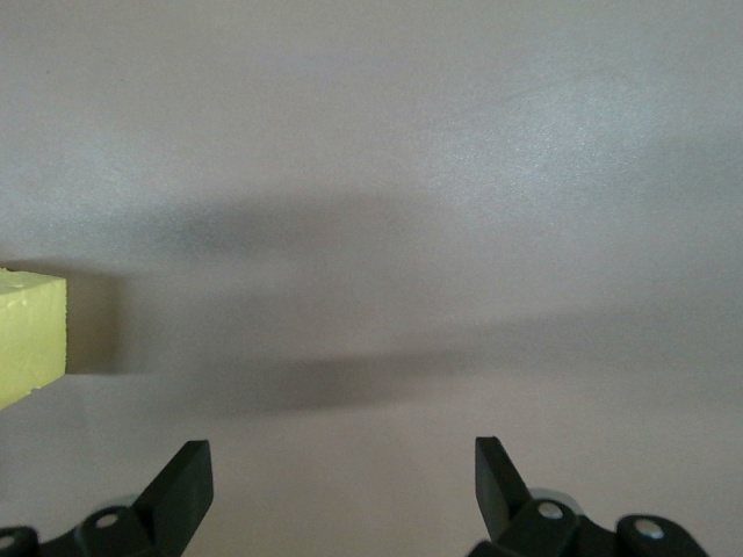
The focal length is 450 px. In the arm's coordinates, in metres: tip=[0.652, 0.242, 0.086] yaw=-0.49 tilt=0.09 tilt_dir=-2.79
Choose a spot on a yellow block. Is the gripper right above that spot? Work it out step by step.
Yellow block: pixel (31, 298)
Spot straight below the gripper: (362, 357)
Gap right in the image ≈ -0.167 m
Gap up in the image ≈ 0.040 m
Image right, in the arm's axes = (cos(yaw), sin(yaw)) = (cos(-0.49), sin(-0.49)) = (0.882, -0.471)
Image up, in the arm's axes = (-sin(yaw), cos(yaw)) = (0.471, 0.882)
Move = gap right × image right + gap up × image up = -0.167 × (0.882, -0.471) + 0.040 × (0.471, 0.882) = (-0.128, 0.114) m
Target = tip + move = (0.652, 0.242) + (-0.128, 0.114) = (0.524, 0.356) m
Length of the move = √((-0.128)² + 0.114²) = 0.171 m
Lined up (within 0.02 m)? 0.171 ≥ 0.02, so no
